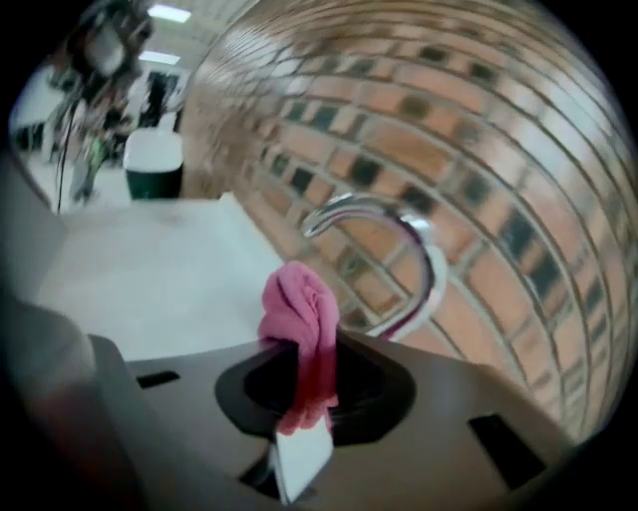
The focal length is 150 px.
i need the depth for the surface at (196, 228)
About 0.311 metres.
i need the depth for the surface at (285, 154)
About 0.269 metres.
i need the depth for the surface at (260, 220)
About 0.347 metres.
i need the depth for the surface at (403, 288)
About 0.185 metres.
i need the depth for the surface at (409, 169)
About 0.157 metres.
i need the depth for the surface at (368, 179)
About 0.190 metres.
